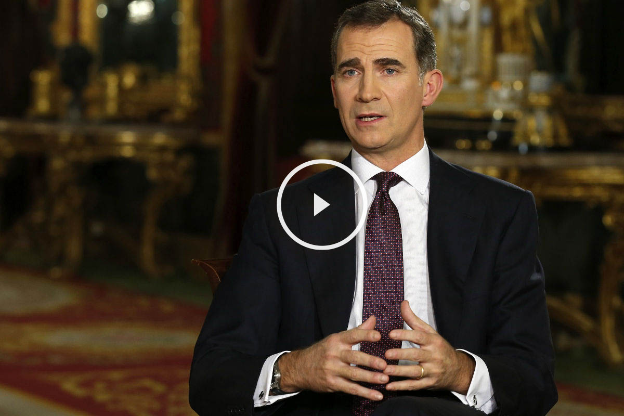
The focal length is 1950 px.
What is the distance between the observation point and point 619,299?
33.3ft

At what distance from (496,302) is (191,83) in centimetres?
1122

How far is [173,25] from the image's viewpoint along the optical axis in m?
15.1

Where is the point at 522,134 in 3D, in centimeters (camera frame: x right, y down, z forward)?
(115, -40, 1065)

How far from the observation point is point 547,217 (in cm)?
1113

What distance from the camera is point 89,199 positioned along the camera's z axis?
54.2 ft

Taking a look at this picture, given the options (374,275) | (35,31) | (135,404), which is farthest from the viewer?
(35,31)

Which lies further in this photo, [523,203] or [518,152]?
[518,152]

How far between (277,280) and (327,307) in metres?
0.15

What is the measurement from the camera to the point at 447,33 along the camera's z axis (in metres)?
11.3

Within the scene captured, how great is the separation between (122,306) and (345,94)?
340 inches

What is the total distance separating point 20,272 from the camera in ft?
48.8

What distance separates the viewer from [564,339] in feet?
33.9

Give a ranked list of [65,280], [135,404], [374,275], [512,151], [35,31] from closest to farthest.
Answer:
[374,275] < [135,404] < [512,151] < [65,280] < [35,31]

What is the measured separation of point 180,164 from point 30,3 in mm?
3698

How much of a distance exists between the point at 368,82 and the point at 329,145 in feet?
20.8

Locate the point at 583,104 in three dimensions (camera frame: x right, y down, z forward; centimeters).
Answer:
(152, -58, 1093)

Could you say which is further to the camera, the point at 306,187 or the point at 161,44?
the point at 161,44

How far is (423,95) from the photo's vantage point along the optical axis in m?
3.84

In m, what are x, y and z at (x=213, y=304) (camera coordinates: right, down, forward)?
(-0.19, 0.19, 3.76)

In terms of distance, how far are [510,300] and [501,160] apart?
5609 millimetres

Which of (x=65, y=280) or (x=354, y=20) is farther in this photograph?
(x=65, y=280)

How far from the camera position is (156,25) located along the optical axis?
50.3 feet
